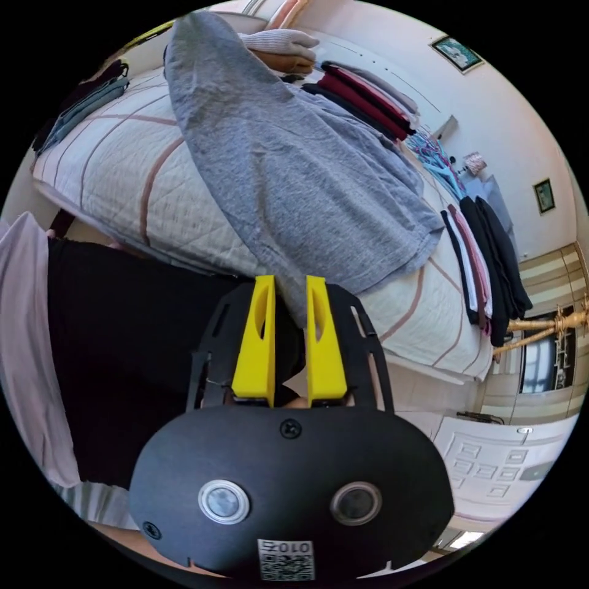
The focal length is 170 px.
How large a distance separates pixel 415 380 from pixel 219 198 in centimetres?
134.4

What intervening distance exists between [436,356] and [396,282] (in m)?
0.208

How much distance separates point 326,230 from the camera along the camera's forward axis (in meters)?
0.154

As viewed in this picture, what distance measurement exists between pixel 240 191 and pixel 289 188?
4.6 cm

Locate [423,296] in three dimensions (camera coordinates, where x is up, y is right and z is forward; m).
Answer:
(0.006, 0.181, 0.203)

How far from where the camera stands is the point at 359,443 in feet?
0.132

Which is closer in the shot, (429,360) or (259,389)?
(259,389)

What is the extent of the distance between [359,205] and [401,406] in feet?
3.936

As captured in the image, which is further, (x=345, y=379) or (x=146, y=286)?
(x=146, y=286)

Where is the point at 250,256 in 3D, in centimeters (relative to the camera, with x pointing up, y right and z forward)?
(4.3, -4.3, 16.3)

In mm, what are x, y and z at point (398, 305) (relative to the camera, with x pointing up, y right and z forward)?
(-7, 131, 196)

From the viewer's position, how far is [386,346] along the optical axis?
240mm

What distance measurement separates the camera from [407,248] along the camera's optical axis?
172 millimetres

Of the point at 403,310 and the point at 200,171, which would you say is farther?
the point at 403,310

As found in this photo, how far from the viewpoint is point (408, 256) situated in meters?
0.173

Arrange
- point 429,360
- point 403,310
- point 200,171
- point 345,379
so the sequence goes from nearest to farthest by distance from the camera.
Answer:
point 345,379 → point 200,171 → point 403,310 → point 429,360

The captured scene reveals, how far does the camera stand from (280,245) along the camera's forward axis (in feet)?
0.514

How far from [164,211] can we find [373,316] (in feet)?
0.881

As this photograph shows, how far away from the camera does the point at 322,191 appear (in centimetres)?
14.8

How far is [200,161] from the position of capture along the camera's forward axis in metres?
0.118

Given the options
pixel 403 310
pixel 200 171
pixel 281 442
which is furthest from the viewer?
pixel 403 310

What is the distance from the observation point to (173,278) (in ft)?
0.452

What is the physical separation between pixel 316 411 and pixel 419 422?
153.2 cm
